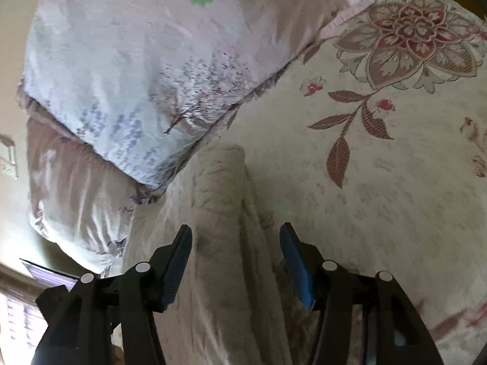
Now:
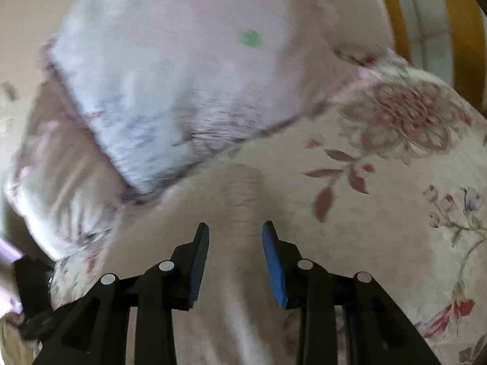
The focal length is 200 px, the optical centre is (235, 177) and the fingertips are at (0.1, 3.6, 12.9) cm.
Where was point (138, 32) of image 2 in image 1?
[88, 38]
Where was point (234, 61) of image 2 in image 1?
[193, 25]
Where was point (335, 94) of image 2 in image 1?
[325, 28]
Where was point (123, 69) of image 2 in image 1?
[88, 78]
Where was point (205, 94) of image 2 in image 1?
[175, 70]
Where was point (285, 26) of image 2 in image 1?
out of view
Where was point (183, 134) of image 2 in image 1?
[170, 118]
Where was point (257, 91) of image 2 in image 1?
[229, 48]
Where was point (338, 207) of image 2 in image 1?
[358, 162]
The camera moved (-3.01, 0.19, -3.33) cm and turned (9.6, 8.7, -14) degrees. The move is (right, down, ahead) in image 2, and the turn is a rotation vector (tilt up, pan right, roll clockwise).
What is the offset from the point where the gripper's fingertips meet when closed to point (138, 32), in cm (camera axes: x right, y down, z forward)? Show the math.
Match in image 1: (88, 38)
Lens distortion: too large to triangulate
Estimated depth ≈ 17.7 cm
Right of the camera ≈ -12.1 cm
Down from the camera ≈ -18.0 cm
From the fingertips = (right, down, depth) - fingertips = (-12.1, -18.0, 17.7) - (0.1, 3.6, 12.9) = (-12.2, -21.6, 4.8) cm
Between the fingers? no
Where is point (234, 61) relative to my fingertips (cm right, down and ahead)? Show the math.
Match in image 1: (193, 25)
Lens distortion: noticeable, but triangulation still works here
Corrected for the turn = (193, 25) rotated by (-9.6, -8.7, 14) degrees = (199, 60)
Shift in x = 199 - 234 = -35 px
Pixels from centre = 199 - 235 = -36 px
Depth = (focal length × move right - pixels from centre × move ahead) / shift = (200 × (-3.01) - (-36) × (-3.33)) / (-35) = (-602 - 119.88) / (-35) = -721.88 / (-35) = 20.6 cm
Right of the camera ≈ -0.1 cm
Down from the camera ≈ -13.7 cm
From the fingertips = (right, down, depth) - fingertips = (-0.1, -13.7, 20.6) - (0.1, 3.6, 12.9) = (-0.2, -17.3, 7.7) cm
Between the fingers? no
